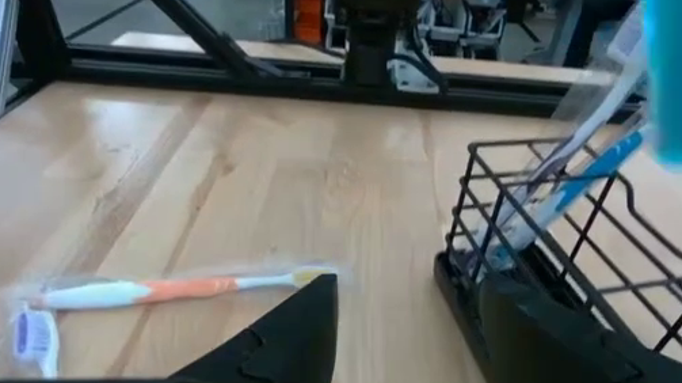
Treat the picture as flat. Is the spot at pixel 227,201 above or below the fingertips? In the picture, the spot at pixel 227,201 is above the fingertips.
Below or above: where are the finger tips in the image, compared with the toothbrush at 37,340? In the image, the finger tips are above the toothbrush at 37,340.
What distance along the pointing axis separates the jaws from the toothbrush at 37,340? 91 mm or so.
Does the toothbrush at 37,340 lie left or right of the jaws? That's left.
